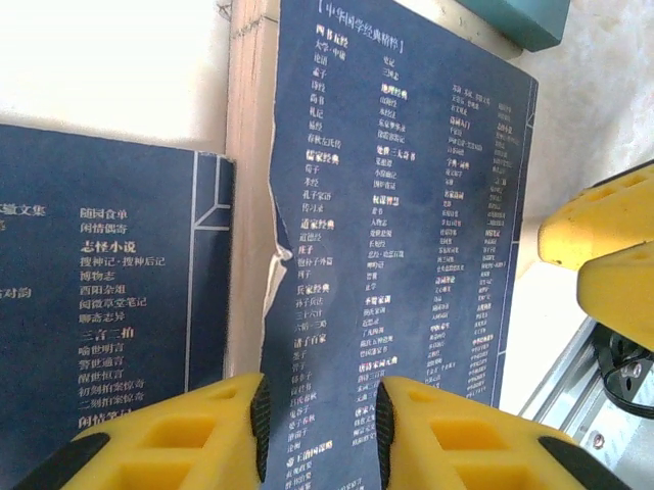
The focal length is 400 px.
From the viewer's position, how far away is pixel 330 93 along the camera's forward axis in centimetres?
10.7

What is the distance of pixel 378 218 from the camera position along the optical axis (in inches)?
4.87

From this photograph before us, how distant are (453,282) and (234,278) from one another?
84mm

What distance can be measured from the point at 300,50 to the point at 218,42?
0.023 m

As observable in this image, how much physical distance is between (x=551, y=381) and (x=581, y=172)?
0.378 feet

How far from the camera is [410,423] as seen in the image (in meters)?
0.069

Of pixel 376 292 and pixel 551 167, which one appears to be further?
pixel 551 167

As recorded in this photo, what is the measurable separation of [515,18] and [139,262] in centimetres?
15.8

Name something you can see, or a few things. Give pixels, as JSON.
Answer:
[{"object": "teal book", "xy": [521, 15]}]

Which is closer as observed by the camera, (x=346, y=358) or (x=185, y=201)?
(x=185, y=201)

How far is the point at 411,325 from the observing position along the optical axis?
13.6 cm

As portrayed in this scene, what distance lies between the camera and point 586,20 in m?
0.197

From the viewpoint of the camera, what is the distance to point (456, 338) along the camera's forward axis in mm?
152

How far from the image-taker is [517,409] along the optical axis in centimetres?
20.6

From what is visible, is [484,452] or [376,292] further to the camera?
[376,292]

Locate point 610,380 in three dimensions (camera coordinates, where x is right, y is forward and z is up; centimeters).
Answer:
(18.6, 25.4, -8.5)

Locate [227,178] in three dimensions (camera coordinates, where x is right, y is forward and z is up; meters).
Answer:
(-0.024, 0.103, 0.018)

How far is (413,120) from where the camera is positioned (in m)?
0.127
